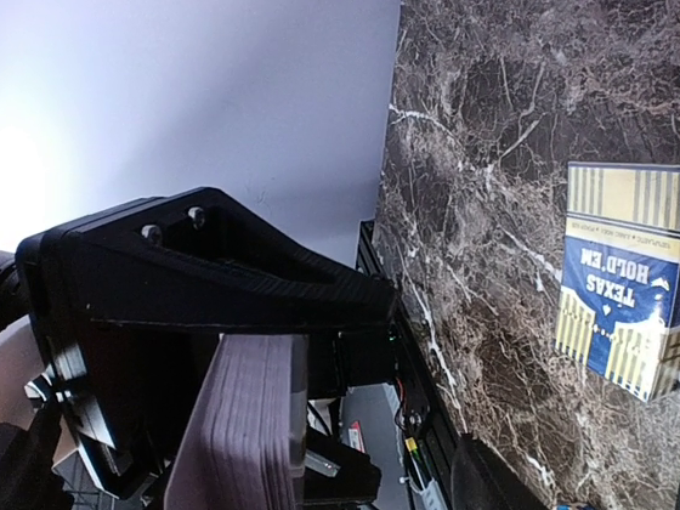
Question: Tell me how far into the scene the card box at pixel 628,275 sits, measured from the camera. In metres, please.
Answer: Roughly 0.136 metres.

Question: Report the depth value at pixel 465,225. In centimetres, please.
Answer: Looks like 30.8 centimetres.

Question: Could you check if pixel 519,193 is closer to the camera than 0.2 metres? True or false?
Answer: False.

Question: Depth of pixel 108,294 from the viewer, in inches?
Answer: Somewhere near 3.5 inches.

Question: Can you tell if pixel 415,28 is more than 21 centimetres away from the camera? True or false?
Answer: True.

